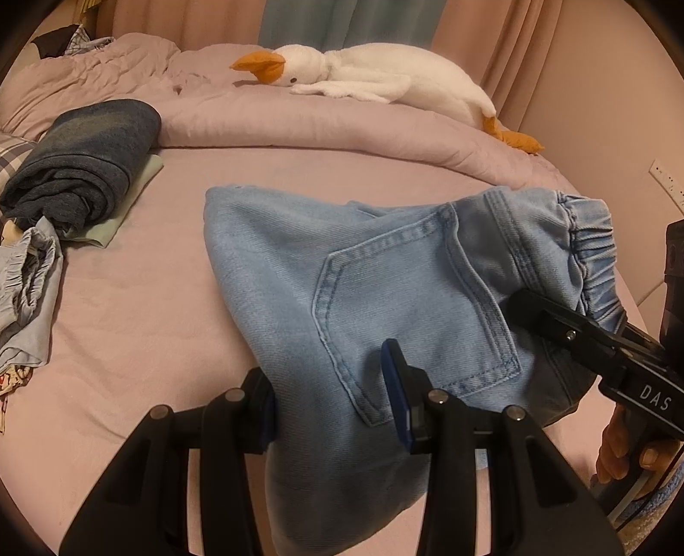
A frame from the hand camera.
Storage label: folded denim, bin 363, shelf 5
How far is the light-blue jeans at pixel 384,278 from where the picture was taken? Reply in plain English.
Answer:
It's roughly 13 centimetres from the lens.
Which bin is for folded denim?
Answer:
Folded denim goes in bin 363.
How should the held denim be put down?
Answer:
Lower it gently and smooth it flat.
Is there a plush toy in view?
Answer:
Yes, a white one.
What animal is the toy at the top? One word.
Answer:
Goose
